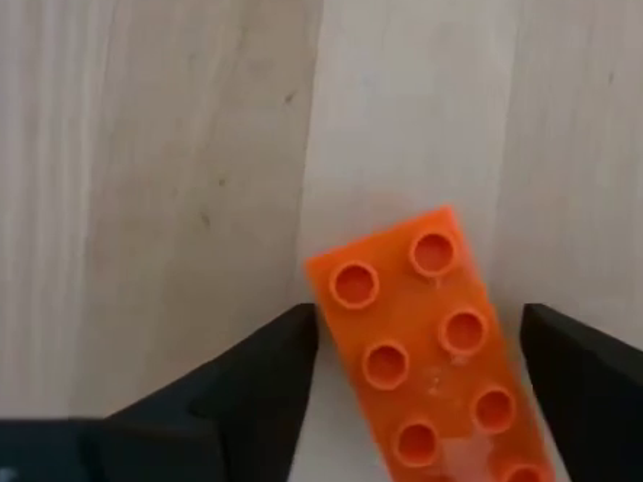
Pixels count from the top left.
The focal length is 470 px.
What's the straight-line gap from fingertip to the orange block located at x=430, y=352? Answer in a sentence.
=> Distance is 1.9 centimeters.
